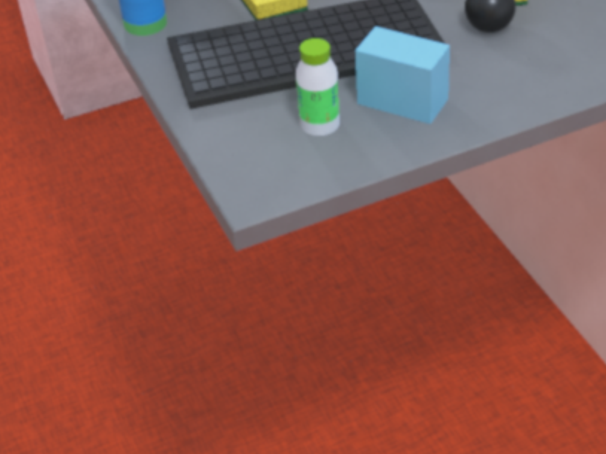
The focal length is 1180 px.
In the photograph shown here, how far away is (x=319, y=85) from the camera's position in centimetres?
120.4

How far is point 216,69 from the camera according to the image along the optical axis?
131.8cm

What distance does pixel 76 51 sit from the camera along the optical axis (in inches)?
106.86

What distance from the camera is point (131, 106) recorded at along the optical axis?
9.328 feet

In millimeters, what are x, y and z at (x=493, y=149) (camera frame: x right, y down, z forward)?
(202, -82, 1234)

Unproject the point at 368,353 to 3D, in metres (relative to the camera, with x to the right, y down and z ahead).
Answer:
(0.124, 0.240, 2.230)

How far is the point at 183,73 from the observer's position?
1.32 meters

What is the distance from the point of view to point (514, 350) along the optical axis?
221.1 centimetres

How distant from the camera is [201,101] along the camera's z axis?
1.29 m

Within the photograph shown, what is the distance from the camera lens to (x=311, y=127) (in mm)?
1243

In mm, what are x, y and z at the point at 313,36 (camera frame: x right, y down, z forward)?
(12, -220, 1360)

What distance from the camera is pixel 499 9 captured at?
132.8 centimetres
